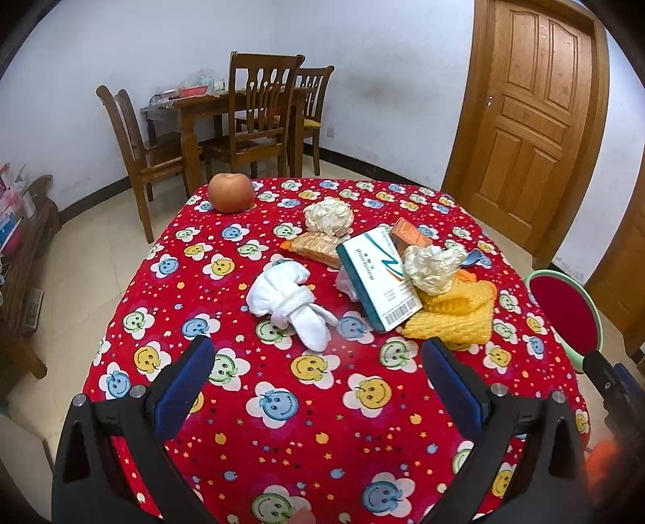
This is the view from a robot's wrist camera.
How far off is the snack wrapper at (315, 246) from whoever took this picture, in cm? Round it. 28 cm.
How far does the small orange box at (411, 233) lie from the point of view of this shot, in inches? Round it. 10 in.
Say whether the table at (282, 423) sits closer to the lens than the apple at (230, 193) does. Yes.
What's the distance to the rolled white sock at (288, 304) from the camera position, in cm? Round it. 20 cm.
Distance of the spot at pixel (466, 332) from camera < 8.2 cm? No.
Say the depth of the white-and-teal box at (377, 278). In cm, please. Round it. 21 cm.
